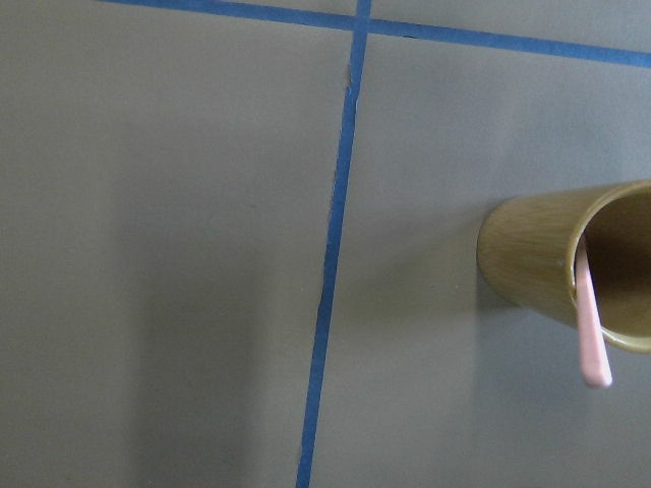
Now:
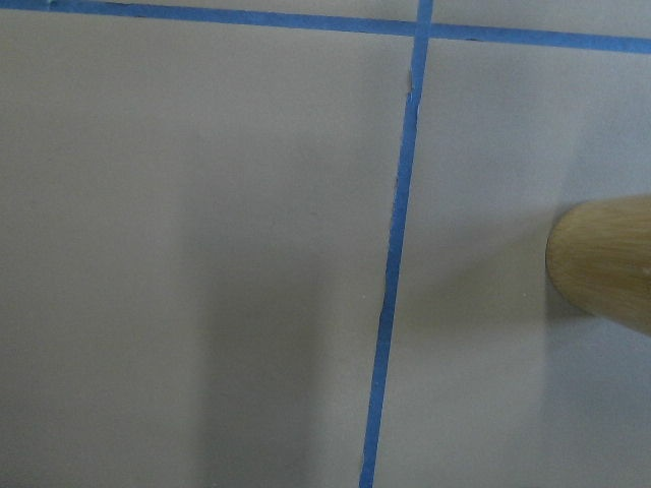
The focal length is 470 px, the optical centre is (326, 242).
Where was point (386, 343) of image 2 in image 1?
[323, 335]
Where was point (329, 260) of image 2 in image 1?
[267, 253]
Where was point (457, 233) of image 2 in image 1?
[393, 226]
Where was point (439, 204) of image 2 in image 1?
[377, 198]
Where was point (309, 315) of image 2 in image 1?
[247, 308]
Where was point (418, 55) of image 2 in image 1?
[357, 50]
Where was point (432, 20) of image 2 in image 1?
[371, 16]
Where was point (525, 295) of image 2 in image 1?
[457, 287]
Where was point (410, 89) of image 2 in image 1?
[349, 84]
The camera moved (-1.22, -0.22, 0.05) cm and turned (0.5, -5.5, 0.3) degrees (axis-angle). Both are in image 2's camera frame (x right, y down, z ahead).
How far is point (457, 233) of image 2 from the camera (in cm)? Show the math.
In image 1: (393, 226)
Lens distortion: small
Corrected for the turn = (393, 226) rotated by (-0.5, 5.5, -0.3) degrees = (440, 229)
Shift in x = 440 - 457 = -17 px
Pixels from centre = 440 - 326 = 114 px
Depth = (focal length × move right - pixels from centre × move ahead) / shift = (470 × (-1.22) - 114 × 0.05) / (-17) = (-573.4 - 5.7) / (-17) = -579.1 / (-17) = 34.1 cm
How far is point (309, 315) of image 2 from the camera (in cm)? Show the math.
In image 1: (247, 308)
Lens distortion: small
Corrected for the turn = (247, 308) rotated by (-0.5, 5.5, -0.3) degrees = (293, 312)
Shift in x = 293 - 309 = -16 px
Pixels from centre = 293 - 326 = -33 px
Depth = (focal length × move right - pixels from centre × move ahead) / shift = (470 × (-1.22) - (-33) × 0.05) / (-16) = (-573.4 - (-1.65)) / (-16) = -571.75 / (-16) = 35.7 cm
